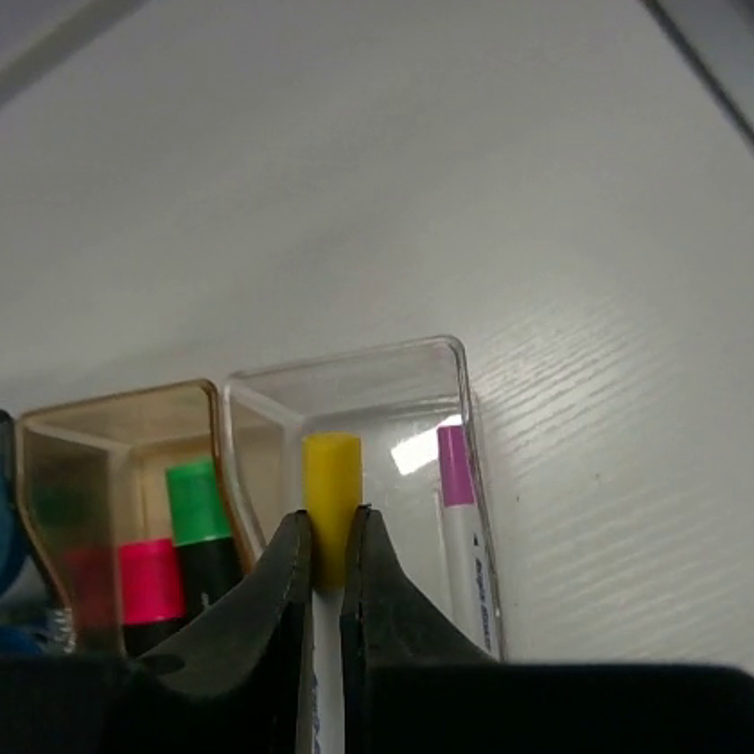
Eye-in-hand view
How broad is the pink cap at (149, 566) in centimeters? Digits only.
2.6

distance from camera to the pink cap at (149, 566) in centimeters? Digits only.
28.2

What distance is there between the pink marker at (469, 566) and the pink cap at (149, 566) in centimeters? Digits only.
12.6

